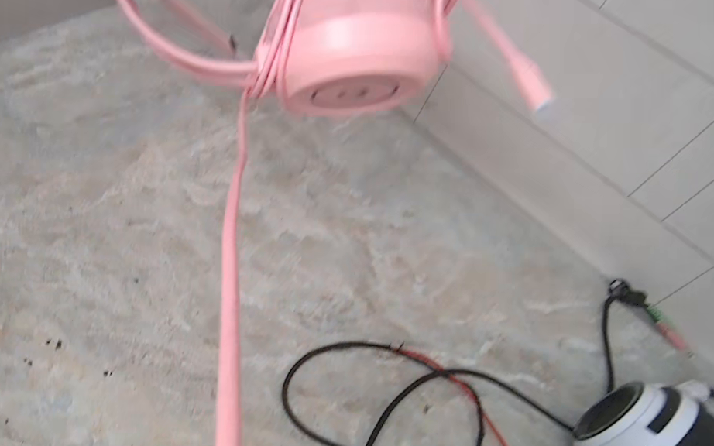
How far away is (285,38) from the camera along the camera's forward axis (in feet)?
0.961

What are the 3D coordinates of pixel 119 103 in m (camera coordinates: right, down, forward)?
(-0.272, -0.128, 0.555)

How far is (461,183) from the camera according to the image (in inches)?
26.68

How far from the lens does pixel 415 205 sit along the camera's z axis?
2.051ft

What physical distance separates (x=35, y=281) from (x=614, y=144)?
59.0 cm

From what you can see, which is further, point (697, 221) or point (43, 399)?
point (697, 221)

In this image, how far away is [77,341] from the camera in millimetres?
387

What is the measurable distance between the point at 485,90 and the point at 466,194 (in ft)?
0.383

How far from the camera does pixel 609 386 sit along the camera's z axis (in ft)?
1.876

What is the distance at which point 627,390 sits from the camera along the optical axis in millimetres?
488

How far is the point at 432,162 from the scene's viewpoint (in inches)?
26.86

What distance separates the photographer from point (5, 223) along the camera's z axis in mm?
419

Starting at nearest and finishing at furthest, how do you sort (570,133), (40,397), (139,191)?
(40,397)
(139,191)
(570,133)

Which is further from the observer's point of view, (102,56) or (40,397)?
(102,56)

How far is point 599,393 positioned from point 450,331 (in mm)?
150

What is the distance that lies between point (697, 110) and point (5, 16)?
0.761m

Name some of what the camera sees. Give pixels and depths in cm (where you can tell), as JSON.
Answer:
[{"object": "pink headphones", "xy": [362, 48], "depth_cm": 28.8}, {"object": "long black cable", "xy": [373, 435]}]

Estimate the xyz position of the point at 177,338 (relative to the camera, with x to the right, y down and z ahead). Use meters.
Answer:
(-0.156, 0.095, 0.424)
